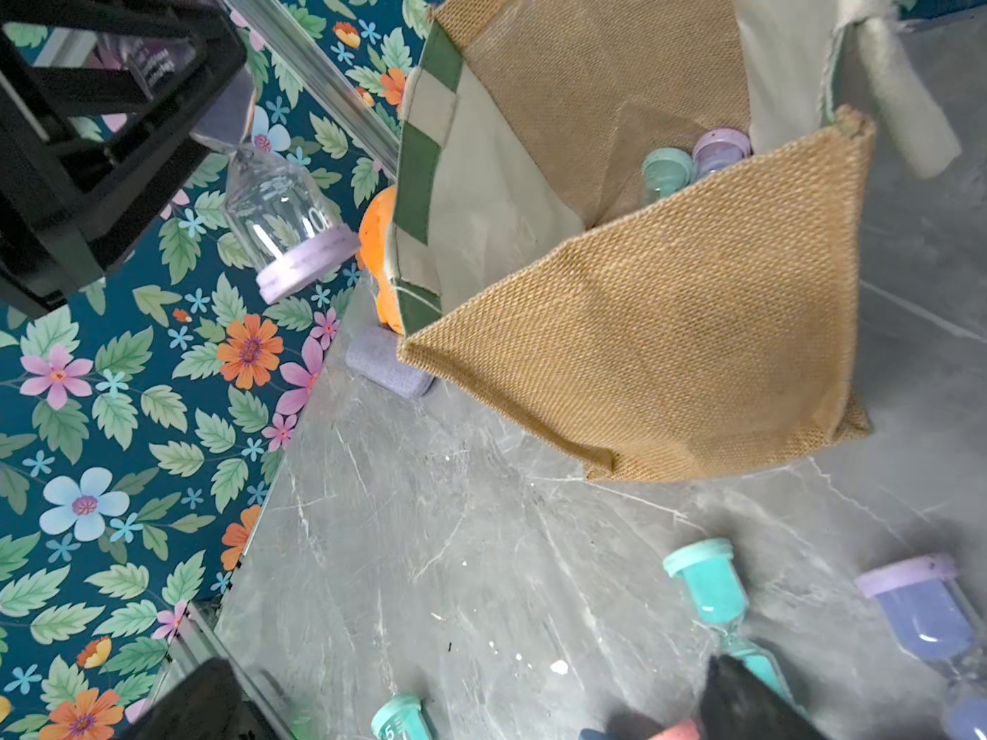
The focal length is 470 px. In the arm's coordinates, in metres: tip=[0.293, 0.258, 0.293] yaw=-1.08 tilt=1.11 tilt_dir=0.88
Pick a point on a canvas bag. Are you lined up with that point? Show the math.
Canvas bag: pixel (654, 331)
Spot straight below the gripper: (734, 697)
Error right in the picture ≈ 0.032 m (measured parallel to the ground, though from here the point appears left of the landing spot)
Error up in the picture ≈ 0.137 m
Picture right, in the arm's axes = (cos(yaw), sin(yaw)) = (cos(-1.08), sin(-1.08)) = (0.471, -0.882)
Picture up, in the arm's axes = (-sin(yaw), cos(yaw)) = (0.882, 0.471)
Move = error right · picture right + error up · picture up = 0.032 · (0.471, -0.882) + 0.137 · (0.882, 0.471) = (0.136, 0.036) m
Goal = tip + move = (0.293, 0.258) + (0.136, 0.036) = (0.429, 0.294) m
Length of the move = √(0.136² + 0.036²) = 0.141 m
Lined up (within 0.02 m)? 0.141 ≥ 0.02, so no
